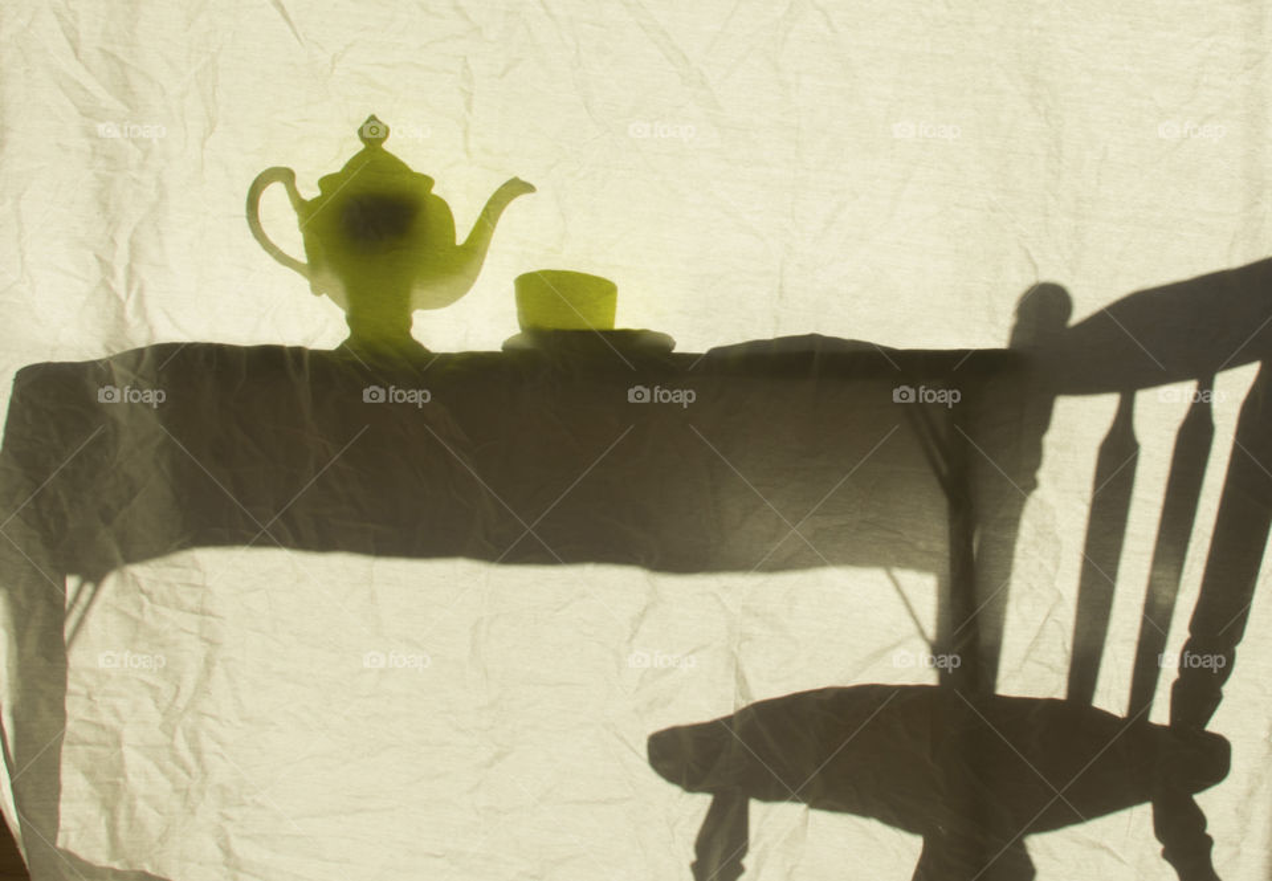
Query: Tell me the distance from the camera to the teapot handle. Use m.
Result: The depth is 0.785 meters.
Query: How far apart are the green teacup @ <565, 301> and the teapot handle @ <256, 213> in real space, point to point (m)?
Result: Around 0.271 meters.
Query: How far into the scene is the green teacup, counting from the camera (m)?
Result: It's about 0.780 meters away.
Query: Estimate depth: the teapot lid. Use m.
Result: 0.773 meters from the camera.
Query: what is distance of the teapot spout @ <467, 253> to the camera
Use m.
Result: The depth is 0.782 meters.
Query: How far apart are the teapot spout @ <467, 253> and the teapot lid @ <374, 163> in real space, point to point (m)?
Result: Around 0.105 meters, point to point.
